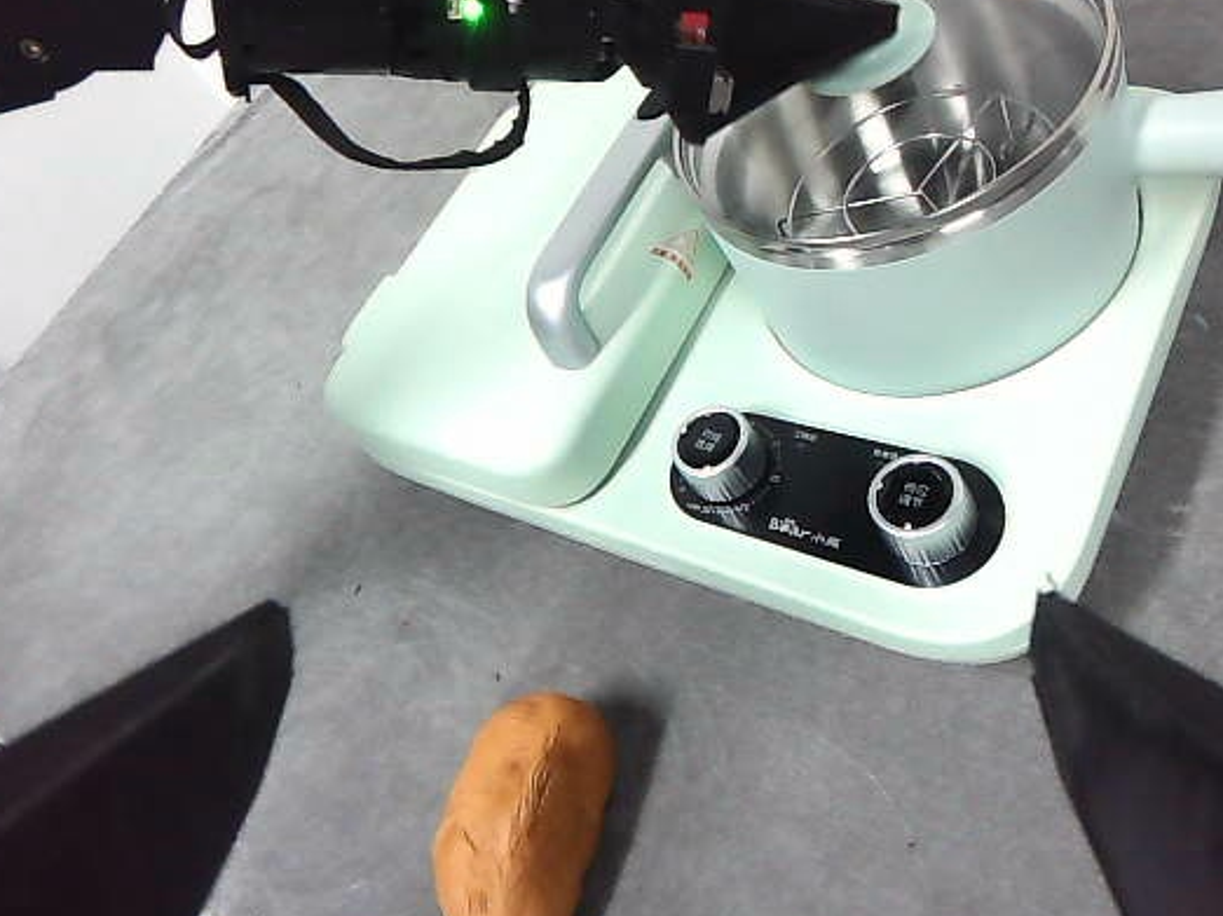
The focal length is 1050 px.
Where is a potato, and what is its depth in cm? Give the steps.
Position in the image: (523, 821)
Edges: (448, 797), (599, 847)
Span in pixels = sqrt((599 - 448)**2 + (847 - 797)**2) = 159 px
Physical span ~ 6.0 cm
Depth = focal length * physical span / span in pixels = 1050 * 6.0 / 159 = 39.6 cm
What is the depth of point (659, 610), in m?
0.461
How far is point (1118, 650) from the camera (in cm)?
10.5
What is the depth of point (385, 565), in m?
0.547
